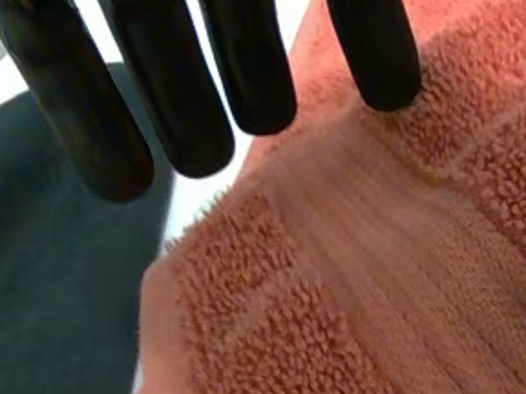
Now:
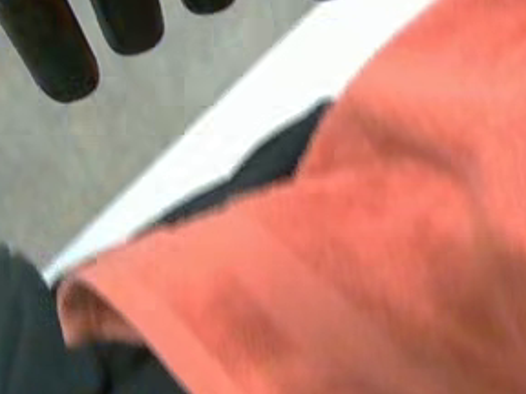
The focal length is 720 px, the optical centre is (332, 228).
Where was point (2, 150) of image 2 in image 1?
out of view
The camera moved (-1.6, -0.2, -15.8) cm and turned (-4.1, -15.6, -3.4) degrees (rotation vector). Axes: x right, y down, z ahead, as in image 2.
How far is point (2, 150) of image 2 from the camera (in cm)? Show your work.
Same point in image 1: out of view, so can't triangulate
Estimated depth ≈ 64.2 cm
